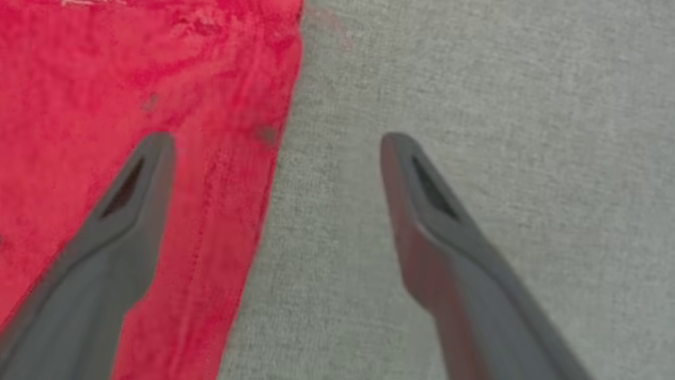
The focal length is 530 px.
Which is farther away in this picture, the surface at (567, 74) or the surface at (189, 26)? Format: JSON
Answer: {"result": "surface at (567, 74)"}
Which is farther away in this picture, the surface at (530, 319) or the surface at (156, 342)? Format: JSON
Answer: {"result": "surface at (156, 342)"}
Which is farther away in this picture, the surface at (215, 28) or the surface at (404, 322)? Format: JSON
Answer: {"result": "surface at (404, 322)"}
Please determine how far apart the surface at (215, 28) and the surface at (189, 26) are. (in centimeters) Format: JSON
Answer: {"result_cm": 0.8}
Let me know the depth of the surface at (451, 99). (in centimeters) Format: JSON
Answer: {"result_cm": 19.0}
